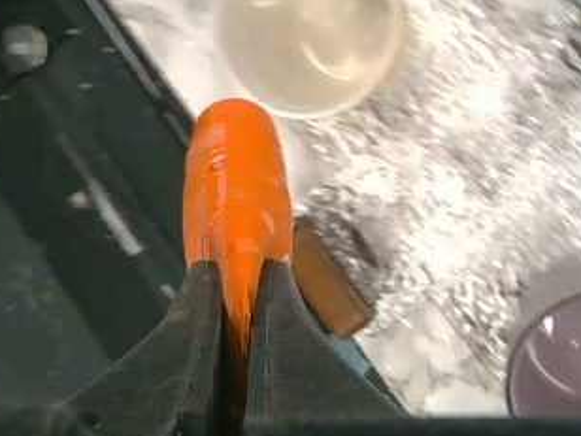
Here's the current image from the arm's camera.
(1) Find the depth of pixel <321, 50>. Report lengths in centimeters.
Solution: 40.2
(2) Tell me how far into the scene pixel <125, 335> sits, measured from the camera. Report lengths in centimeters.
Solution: 47.4
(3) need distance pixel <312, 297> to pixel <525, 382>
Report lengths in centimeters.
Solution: 10.7
